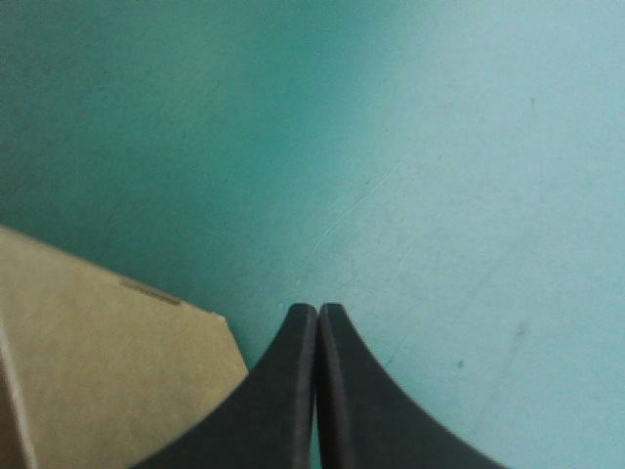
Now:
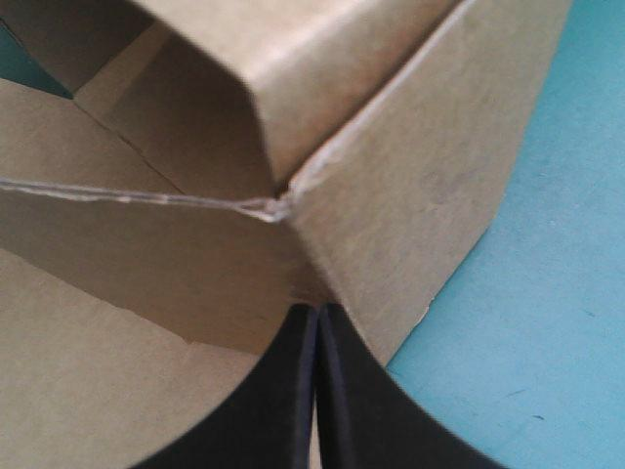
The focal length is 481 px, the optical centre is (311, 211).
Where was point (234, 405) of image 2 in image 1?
on the gripper
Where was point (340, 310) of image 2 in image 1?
on the gripper
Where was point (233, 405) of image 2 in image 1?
on the gripper
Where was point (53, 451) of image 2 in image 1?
out of view
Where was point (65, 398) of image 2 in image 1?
out of view
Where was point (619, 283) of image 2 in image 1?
hidden
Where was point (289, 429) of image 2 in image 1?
on the gripper
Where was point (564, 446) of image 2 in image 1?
out of view
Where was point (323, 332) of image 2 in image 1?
on the gripper
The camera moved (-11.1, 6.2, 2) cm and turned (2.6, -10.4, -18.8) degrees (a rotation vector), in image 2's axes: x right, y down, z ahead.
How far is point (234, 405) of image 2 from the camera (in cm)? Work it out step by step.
Match in image 1: it moves with the camera, so can't triangulate
Depth by eye ≈ 7.5 cm
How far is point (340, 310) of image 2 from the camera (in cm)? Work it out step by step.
Match in image 1: it moves with the camera, so can't triangulate
Depth by eye ≈ 11.4 cm
